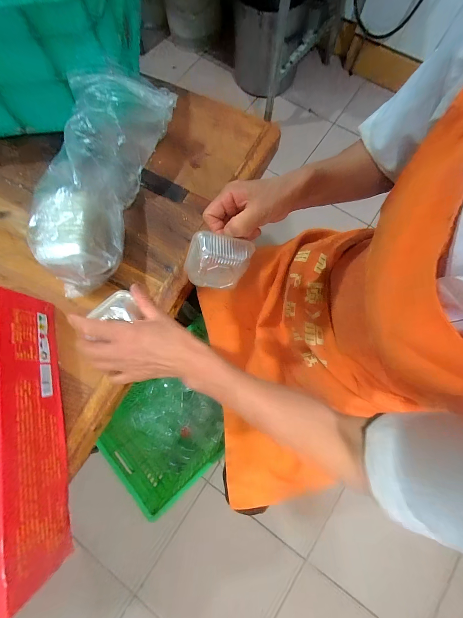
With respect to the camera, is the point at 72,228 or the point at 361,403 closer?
the point at 72,228

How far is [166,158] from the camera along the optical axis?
1.359 ft

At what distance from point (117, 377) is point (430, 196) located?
34.9cm

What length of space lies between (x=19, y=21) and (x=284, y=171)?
4.257 ft

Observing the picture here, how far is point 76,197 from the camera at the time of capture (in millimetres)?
307

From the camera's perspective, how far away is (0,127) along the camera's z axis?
0.421 meters

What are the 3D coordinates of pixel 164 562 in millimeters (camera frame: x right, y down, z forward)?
(-234, 883, 870)

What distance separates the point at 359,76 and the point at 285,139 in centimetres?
43.6

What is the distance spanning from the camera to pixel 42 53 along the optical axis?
1.077 feet

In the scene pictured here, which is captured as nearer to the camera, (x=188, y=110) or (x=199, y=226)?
(x=199, y=226)

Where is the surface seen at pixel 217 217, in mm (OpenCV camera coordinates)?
(-15, -100, 273)

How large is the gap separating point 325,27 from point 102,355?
5.484 ft

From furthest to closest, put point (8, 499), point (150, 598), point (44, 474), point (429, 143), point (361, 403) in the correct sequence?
point (150, 598) > point (361, 403) > point (44, 474) > point (8, 499) > point (429, 143)

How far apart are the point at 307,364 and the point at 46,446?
1.309 feet

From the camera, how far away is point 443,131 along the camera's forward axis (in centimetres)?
18.9

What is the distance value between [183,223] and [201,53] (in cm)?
163.8

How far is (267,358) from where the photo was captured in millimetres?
463

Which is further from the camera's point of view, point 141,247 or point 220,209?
point 141,247

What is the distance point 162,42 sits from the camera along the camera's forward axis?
140.9 centimetres

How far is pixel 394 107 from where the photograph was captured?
0.282 metres

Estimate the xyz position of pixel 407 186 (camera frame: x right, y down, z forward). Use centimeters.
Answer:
(16.0, -11.2, 22.8)

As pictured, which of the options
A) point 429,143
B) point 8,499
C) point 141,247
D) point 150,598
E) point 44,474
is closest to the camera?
point 429,143

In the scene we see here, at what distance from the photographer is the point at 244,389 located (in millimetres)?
265
